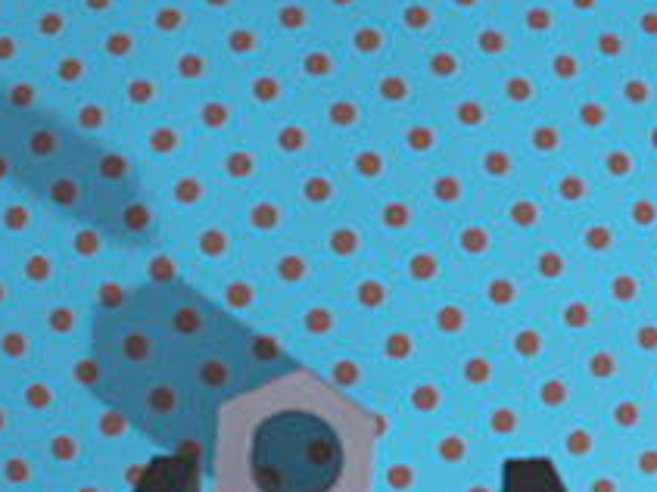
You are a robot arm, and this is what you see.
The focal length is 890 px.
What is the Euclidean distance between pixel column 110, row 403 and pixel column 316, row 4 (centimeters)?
About 10.4 centimeters apart.
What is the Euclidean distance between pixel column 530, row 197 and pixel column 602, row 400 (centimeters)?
About 5.0 centimeters apart.
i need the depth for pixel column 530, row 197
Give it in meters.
Approximately 0.200 meters.
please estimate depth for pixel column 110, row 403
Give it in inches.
Somewhere near 7.7 inches.
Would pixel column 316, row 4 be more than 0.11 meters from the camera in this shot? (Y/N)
Y.
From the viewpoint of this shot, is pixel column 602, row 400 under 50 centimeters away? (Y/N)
Y.
